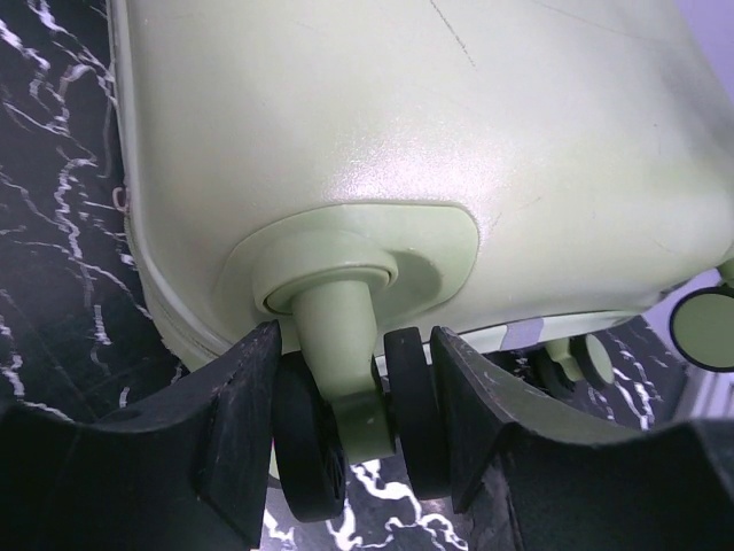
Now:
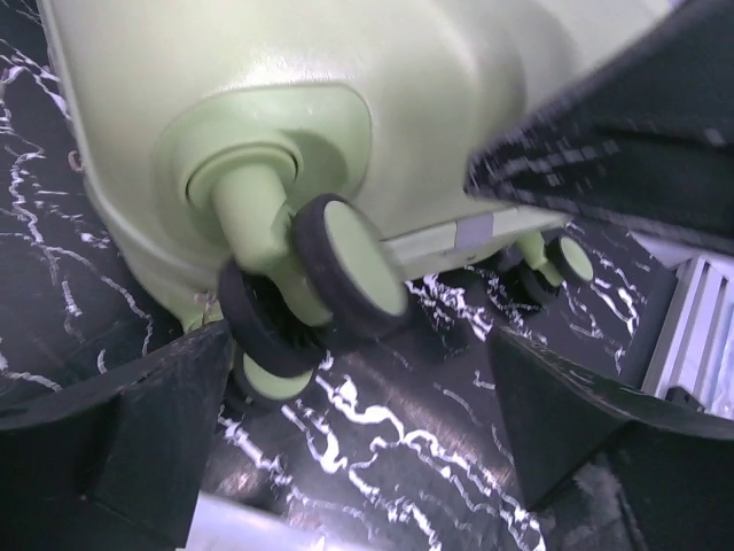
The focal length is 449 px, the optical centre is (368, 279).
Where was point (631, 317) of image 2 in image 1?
[645, 414]
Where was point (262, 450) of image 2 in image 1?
[277, 520]
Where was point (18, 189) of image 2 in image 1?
[64, 197]
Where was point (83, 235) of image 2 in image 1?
[123, 257]
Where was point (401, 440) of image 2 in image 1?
[418, 521]
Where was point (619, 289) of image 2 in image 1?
[636, 383]
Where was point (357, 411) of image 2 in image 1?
[377, 486]
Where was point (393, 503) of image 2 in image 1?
out of view
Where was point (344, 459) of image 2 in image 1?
[359, 538]
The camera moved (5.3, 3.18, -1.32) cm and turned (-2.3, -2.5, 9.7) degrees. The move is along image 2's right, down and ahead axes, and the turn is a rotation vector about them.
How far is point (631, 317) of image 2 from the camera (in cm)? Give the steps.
Match in image 1: (645, 414)
Lens distortion: small
Corrected for the turn = (645, 414) rotated by (2.3, 2.5, -9.7) degrees = (688, 347)
Parallax in x = 688 − 631 = 57 px
Pixels from centre = 688 − 368 = 320 px
Depth = (focal length × move right − pixels from centre × move ahead) / parallax = (449 × 5.3 − 320 × (-1.32)) / 57 = (2379.7 − (-422.4)) / 57 = 2802.1 / 57 = 49.2 cm
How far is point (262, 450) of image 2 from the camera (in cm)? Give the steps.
Match in image 1: (277, 520)
Lens distortion: small
Corrected for the turn = (277, 520) rotated by (2.3, 2.5, -9.7) degrees = (338, 506)
Parallax in x = 338 − 262 = 76 px
Pixels from centre = 338 − 368 = -30 px
Depth = (focal length × move right − pixels from centre × move ahead) / parallax = (449 × 5.3 − (-30) × (-1.32)) / 76 = (2379.7 − 39.6) / 76 = 2340.1 / 76 = 30.8 cm
